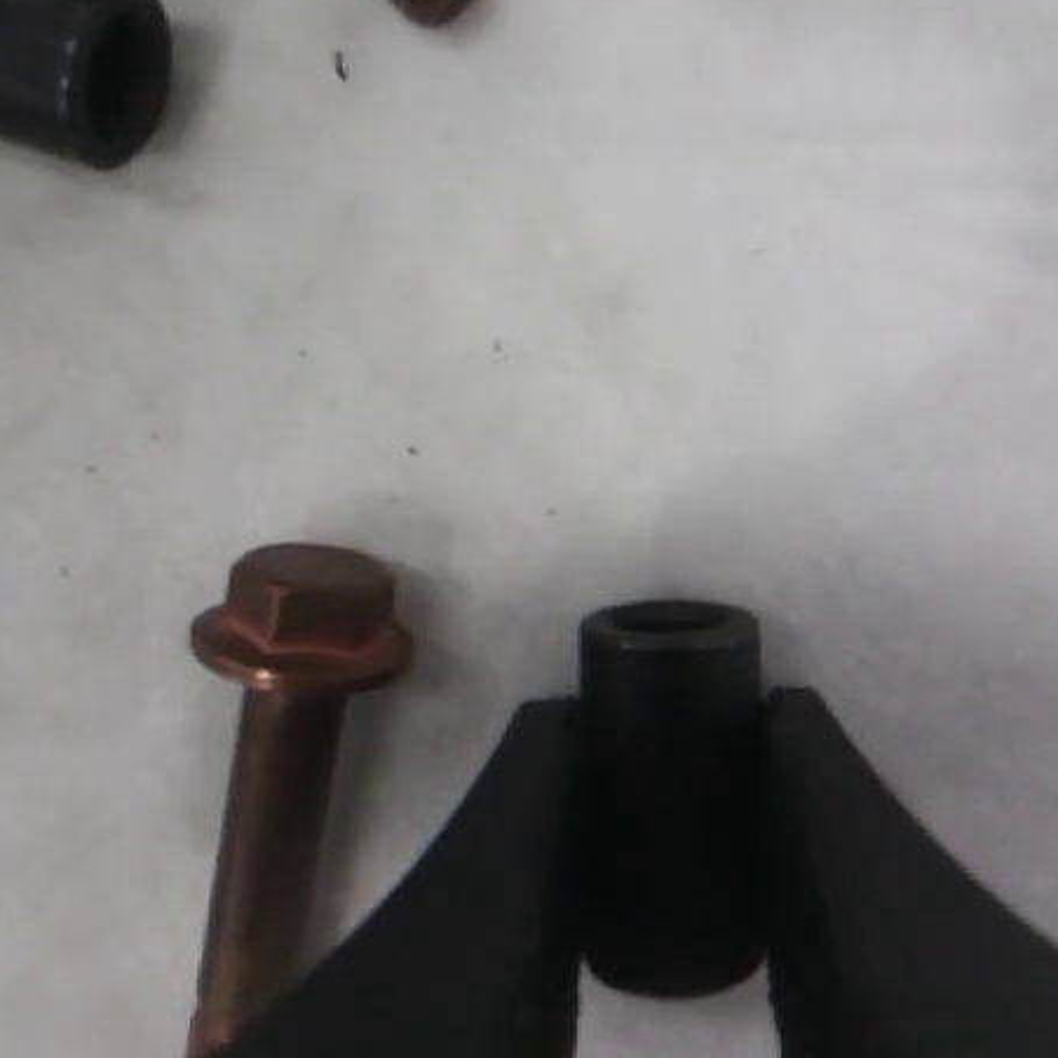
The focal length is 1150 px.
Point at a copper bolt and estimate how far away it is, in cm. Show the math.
Position in the image: (285, 754)
Opposite edges: (297, 964), (302, 544)
Size in pixels = √((302 − 297)² + (964 − 544)²) = 420 px
Actual size ≈ 4.0 cm
Depth = focal length × actual size / size in pixels = 1150 × 4.0 / 420 = 11.0 cm
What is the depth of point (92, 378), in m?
0.109
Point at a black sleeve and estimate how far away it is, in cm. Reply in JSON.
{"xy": [672, 648], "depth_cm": 9.8}
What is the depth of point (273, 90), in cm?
10.6
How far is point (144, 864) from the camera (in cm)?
11.5
